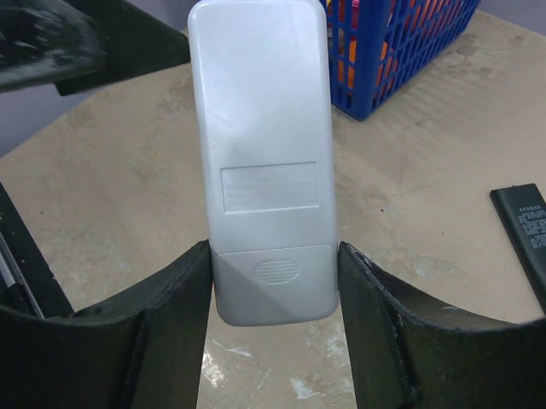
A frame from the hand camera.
Out of the spot at x=182, y=268 and the spot at x=310, y=318, closest to the camera is the spot at x=182, y=268.
Measured from the camera, the spot at x=509, y=137 sits behind the white remote control @ x=264, y=127 by 27.3 cm.
From the look of it, the spot at x=230, y=32 is 12.4 cm from the camera.
From the lens, the spot at x=207, y=265 is about 12.7 cm away.
The camera's distance to the spot at x=245, y=90 comes out to 12.7 cm.
